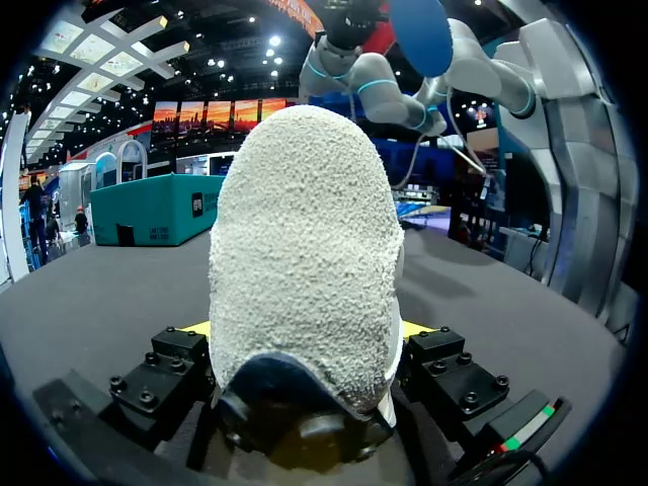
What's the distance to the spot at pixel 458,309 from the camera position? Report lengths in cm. 17.3 cm.
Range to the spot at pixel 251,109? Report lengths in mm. 4285 mm.
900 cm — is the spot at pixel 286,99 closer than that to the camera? Yep.
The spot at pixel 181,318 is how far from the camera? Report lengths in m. 0.153 m.
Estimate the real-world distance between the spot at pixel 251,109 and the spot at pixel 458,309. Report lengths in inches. 217.5 in.
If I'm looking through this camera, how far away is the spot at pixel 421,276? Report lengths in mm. 253 mm.
